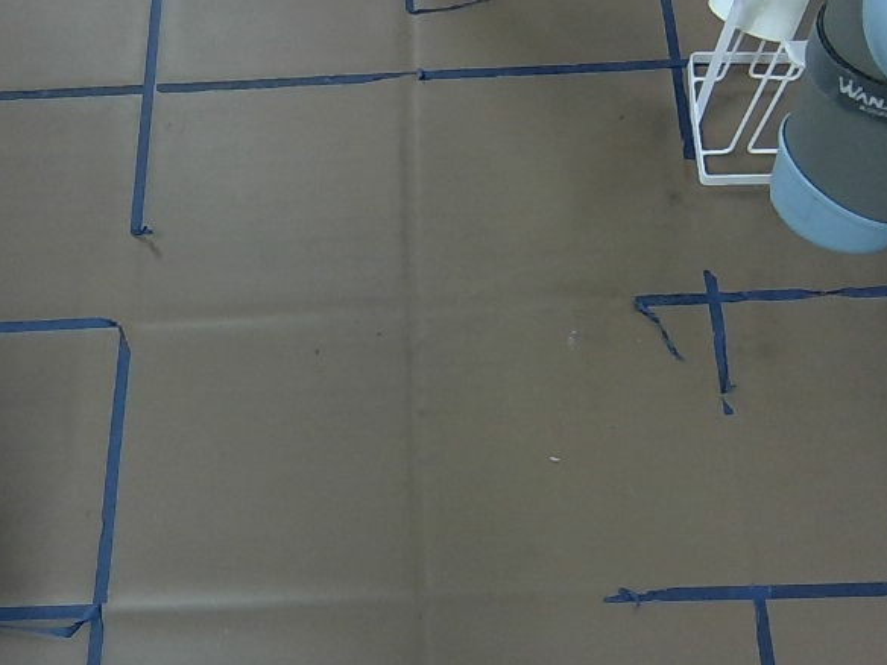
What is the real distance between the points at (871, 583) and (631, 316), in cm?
26.7
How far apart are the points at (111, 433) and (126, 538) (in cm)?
8.9
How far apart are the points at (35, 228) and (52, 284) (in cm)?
6.4
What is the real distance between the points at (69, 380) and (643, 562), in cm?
48.0
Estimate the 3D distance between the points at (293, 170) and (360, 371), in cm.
20.5
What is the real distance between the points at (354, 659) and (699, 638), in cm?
25.0
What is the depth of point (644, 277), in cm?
88.8
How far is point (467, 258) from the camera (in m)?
0.90
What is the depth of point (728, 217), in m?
0.91
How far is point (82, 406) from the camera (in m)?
0.87
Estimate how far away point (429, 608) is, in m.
0.78
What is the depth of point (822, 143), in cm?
51.6
